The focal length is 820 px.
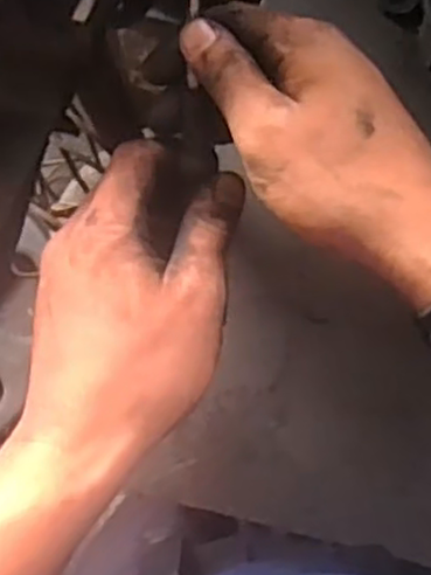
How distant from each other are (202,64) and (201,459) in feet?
1.321

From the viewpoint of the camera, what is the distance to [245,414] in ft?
2.232

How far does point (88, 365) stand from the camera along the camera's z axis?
0.348 meters

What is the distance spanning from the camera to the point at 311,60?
1.073 feet

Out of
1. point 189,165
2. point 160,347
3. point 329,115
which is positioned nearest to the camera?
point 329,115

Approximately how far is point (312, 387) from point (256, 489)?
9.0 cm

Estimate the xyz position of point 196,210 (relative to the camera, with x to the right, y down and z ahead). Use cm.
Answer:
(-0.9, -3.6, 38.5)

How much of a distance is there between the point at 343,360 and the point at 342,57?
388 mm

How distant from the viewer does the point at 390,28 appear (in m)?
0.725

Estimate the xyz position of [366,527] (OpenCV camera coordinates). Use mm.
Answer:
(119, 187, 668)

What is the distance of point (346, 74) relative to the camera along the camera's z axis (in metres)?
0.324

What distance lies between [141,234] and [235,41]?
0.095 m

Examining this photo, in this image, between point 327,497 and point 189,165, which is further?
point 327,497

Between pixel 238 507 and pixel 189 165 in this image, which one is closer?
pixel 189 165

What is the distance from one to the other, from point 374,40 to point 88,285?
1.583ft

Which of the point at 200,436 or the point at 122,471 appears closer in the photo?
the point at 122,471

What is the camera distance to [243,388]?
68.3 centimetres

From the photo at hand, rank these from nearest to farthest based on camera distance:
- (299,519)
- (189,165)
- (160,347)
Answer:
1. (160,347)
2. (189,165)
3. (299,519)

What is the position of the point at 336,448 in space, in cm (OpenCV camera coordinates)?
(9.8, 12.8, 67.9)

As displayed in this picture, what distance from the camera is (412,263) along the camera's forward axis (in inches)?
12.62

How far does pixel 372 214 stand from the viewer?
31.8 cm

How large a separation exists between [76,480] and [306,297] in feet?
1.223

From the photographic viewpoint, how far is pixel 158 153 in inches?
15.30
